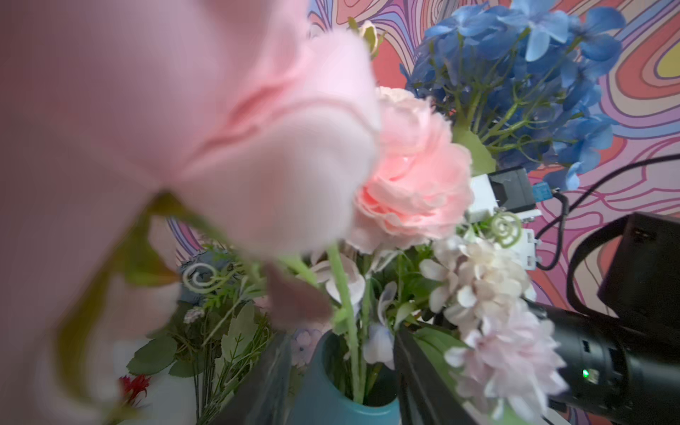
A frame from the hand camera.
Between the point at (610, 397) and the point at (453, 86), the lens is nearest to the point at (610, 397).
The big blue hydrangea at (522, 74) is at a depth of 185 mm.
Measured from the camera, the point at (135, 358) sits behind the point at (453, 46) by 107 mm.
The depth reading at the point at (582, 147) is 201 mm.
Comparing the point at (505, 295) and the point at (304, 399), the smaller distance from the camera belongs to the point at (505, 295).
